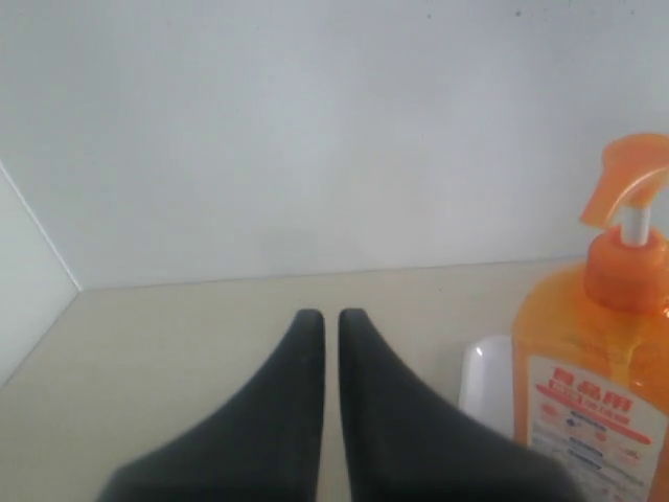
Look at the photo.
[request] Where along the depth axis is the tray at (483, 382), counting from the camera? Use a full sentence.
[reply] The distance from the camera to the tray at (483, 382) is 0.469 m.
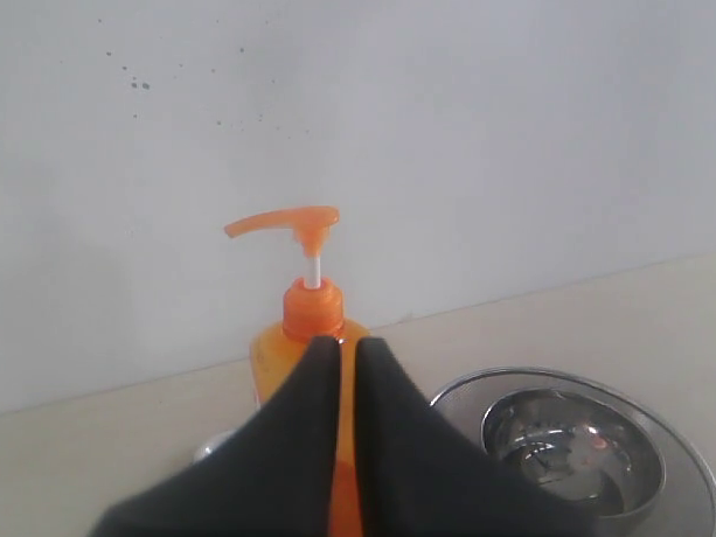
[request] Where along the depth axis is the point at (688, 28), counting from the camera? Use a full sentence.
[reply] The distance from the camera to the point at (688, 28) is 0.685 m.
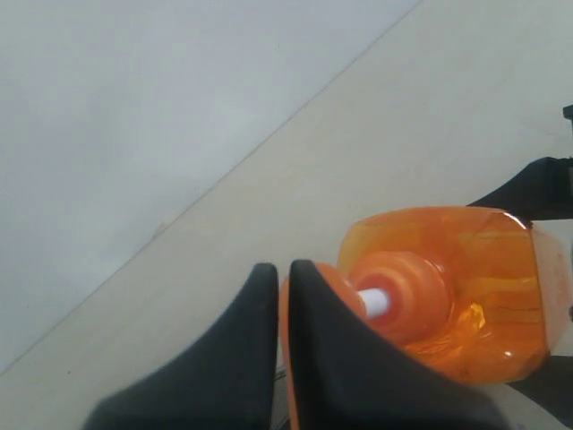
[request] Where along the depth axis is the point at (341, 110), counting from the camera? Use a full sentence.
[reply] The distance from the camera to the point at (341, 110) is 0.486 m.
